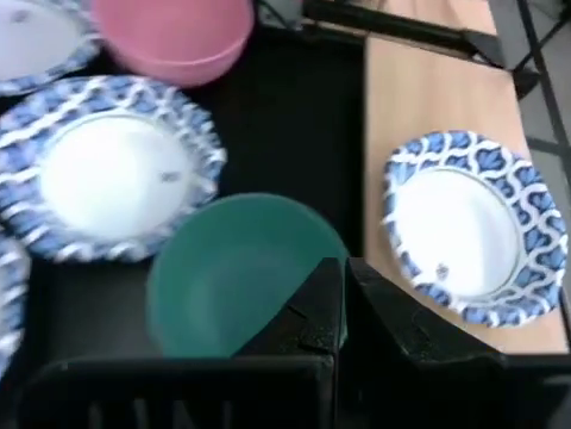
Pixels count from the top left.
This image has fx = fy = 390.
> How far from the camera would you say point (547, 212) is in mm? Roughly is fine. Tell me briefly.
About 356 millimeters from the camera.
> How far from the camera would you say point (333, 182) is in mm? Roughly is fine. Tell me briefly.
About 424 millimeters from the camera.
> How far from the camera would you say point (330, 89) is in mm? Roughly is fine. Tell me briefly.
About 481 millimeters from the camera.
> How far from the camera would you say point (176, 206) is in mm? Roughly is fine. Tell me briefly.
About 374 millimeters from the camera.
> How far from the camera would you say point (312, 333) is in mm? Roughly is fine. Tell me briefly.
About 64 millimeters from the camera.
> How far from the camera would you say point (33, 113) is in mm? Roughly is fine. Tell me briefly.
About 353 millimeters from the camera.
> From where this photo was taken, how far away is point (366, 253) in mm? Roughly is fine. Tell me briefly.
Roughly 346 millimeters.
> Point (333, 182) and point (312, 333): distance in mm? Roughly is fine. Answer in a sentence.
I'd say 367 millimeters.
